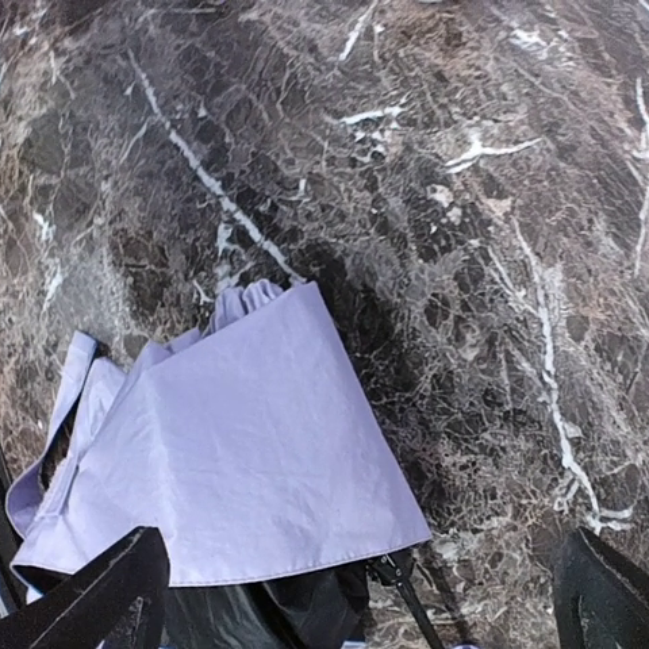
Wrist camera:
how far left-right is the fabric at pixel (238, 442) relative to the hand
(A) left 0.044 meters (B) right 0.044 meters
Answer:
A
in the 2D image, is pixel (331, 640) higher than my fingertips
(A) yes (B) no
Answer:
B
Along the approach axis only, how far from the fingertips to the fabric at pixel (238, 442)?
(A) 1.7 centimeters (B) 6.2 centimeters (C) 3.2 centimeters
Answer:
B
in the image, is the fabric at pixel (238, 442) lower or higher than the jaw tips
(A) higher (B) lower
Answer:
A
